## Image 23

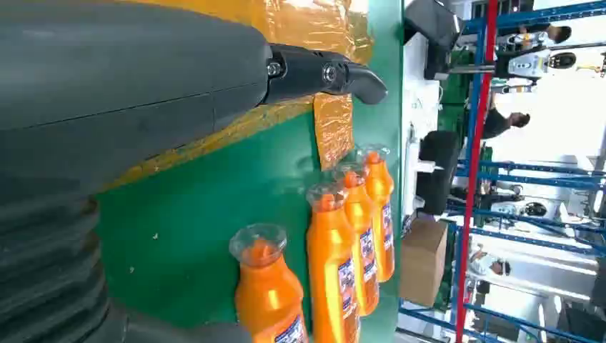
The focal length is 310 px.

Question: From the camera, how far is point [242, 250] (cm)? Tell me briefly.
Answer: Point [242, 250] appears at a camera distance of 33.1 cm.

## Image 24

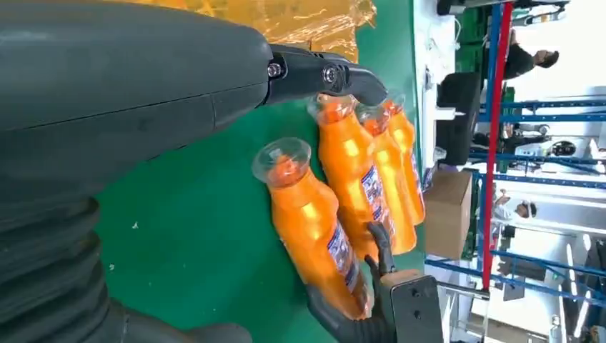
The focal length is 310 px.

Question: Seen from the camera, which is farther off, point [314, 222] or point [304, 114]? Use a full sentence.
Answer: Seen from the camera, of point [314, 222] and point [304, 114] the further one is point [304, 114].

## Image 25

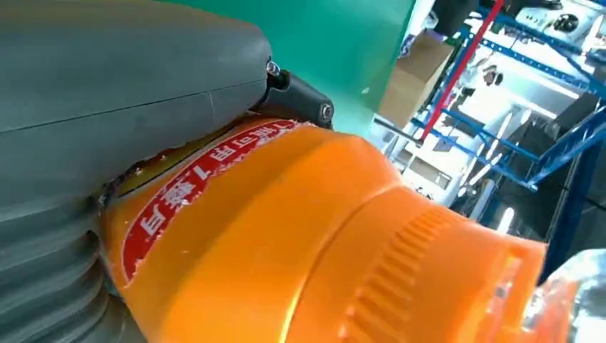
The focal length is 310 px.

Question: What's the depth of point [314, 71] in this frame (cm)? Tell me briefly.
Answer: Point [314, 71] lies at roughly 51.0 cm from the camera.

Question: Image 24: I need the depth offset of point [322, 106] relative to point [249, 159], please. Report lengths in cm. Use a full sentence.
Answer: From the camera, point [322, 106] is more distant than point [249, 159] by 5.8 cm.

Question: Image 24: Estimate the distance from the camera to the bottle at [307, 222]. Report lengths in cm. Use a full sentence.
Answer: The distance from the camera to the bottle at [307, 222] is 34.2 cm.

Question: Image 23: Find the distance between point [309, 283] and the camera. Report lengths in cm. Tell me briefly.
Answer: The depth of point [309, 283] is 52.6 cm.

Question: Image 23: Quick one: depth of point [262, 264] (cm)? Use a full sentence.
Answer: As far as I can tell, point [262, 264] is 32.9 cm from the camera.

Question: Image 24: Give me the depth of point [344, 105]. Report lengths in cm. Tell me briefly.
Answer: Measured from the camera, point [344, 105] is 38.6 cm away.

